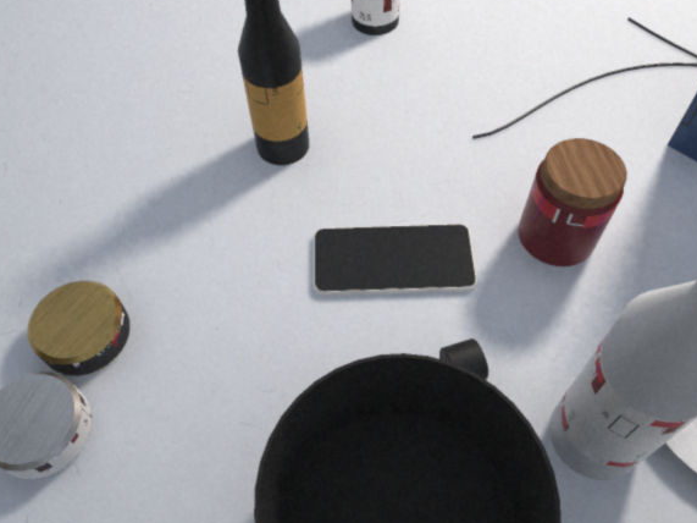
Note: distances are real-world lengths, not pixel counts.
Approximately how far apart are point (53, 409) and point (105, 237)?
20.0 cm

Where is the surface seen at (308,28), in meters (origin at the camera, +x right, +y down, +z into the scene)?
(-0.052, -0.300, 0.861)

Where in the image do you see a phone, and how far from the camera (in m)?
(393,259), 0.665 m

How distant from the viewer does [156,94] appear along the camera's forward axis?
0.80 metres

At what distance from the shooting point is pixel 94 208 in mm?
715

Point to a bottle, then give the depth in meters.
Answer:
(271, 66), 0.623 meters

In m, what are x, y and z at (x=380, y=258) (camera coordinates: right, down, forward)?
(0.031, -0.003, 0.666)

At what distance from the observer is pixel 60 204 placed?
71.9 cm

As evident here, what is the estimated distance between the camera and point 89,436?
585 millimetres

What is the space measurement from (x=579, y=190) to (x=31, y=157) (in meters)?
0.59

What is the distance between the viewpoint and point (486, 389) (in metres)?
0.49

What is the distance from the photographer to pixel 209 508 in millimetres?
552

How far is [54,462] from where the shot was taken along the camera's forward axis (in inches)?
21.66

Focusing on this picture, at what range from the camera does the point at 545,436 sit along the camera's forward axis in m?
0.58
